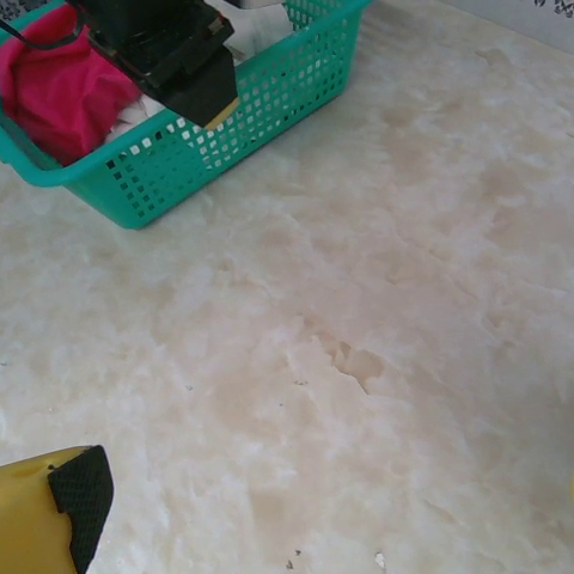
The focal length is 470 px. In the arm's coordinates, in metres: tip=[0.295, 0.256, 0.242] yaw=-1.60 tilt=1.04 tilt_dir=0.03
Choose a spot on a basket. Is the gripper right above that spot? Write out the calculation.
Basket: pixel (140, 173)
Spot straight below the gripper: (376, 557)
Gap right in the image ≈ -0.176 m
Gap up in the image ≈ 0.268 m
Image right, in the arm's axes = (cos(yaw), sin(yaw)) = (cos(-1.60), sin(-1.60)) = (-0.029, -1.000)
Image up, in the arm's axes = (-sin(yaw), cos(yaw)) = (1.000, -0.029)
Move = gap right · image right + gap up · image up = -0.176 · (-0.029, -1.000) + 0.268 · (1.000, -0.029) = (0.273, 0.168) m
New position = tip + move = (0.295, 0.256) + (0.273, 0.168) = (0.568, 0.424) m
Distance to move = √(0.273² + 0.168²) = 0.321 m
Lined up (within 0.02 m)? 0.321 ≥ 0.02, so no
